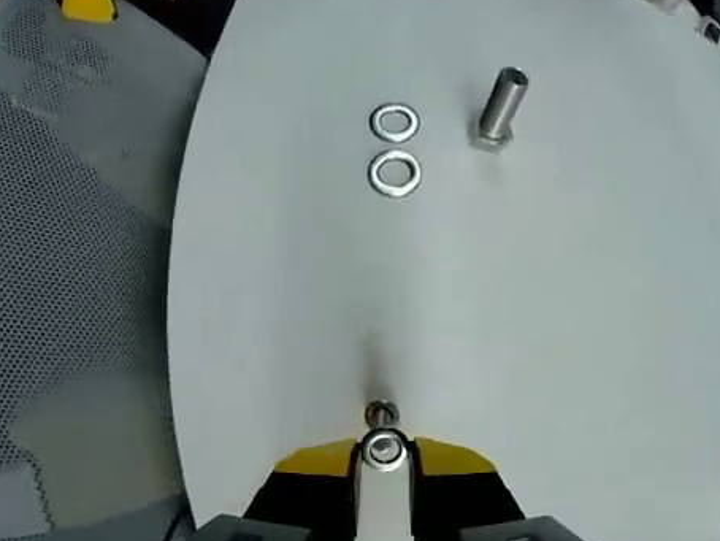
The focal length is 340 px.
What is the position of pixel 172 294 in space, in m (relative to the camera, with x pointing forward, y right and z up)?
(0.217, -0.137, -0.015)

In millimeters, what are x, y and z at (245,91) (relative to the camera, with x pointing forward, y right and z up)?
(253, -102, 159)

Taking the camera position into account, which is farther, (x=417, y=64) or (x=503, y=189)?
(x=417, y=64)

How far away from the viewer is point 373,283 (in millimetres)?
208

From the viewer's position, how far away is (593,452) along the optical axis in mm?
172

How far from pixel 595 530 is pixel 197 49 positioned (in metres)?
0.574

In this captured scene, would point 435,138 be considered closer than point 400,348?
No

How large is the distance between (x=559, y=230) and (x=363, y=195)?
14.0 centimetres

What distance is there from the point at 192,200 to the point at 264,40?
183mm

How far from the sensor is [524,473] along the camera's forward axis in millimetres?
174

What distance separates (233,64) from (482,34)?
0.243m

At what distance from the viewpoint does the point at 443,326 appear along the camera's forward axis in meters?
0.200

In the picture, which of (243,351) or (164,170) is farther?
(164,170)

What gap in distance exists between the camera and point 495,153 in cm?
22.3

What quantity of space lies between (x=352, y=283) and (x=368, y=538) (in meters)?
0.175

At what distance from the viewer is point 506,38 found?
0.830 feet

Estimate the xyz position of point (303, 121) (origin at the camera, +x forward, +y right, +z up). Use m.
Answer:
(0.239, -0.044, 0.116)

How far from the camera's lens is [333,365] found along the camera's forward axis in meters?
0.199

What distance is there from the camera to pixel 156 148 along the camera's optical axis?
0.788ft

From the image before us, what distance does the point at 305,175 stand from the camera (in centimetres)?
22.8

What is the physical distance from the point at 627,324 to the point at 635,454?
0.356ft
